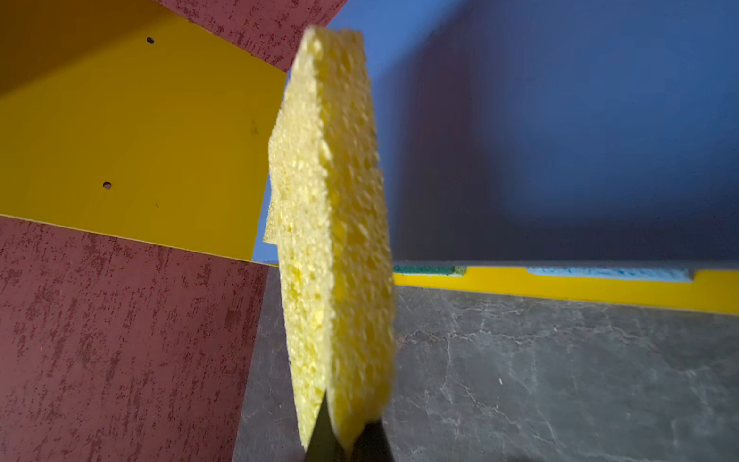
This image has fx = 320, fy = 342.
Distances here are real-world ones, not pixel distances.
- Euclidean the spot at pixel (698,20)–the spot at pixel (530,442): 23.1 centimeters
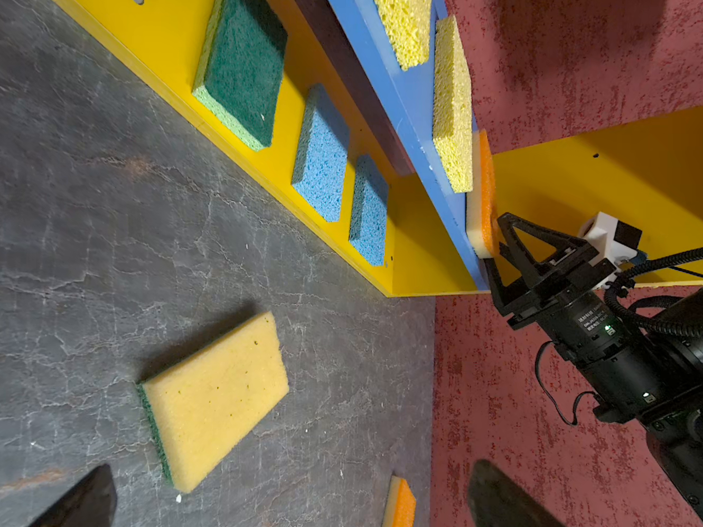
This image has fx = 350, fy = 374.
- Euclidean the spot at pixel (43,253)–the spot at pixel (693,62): 77.1 centimeters
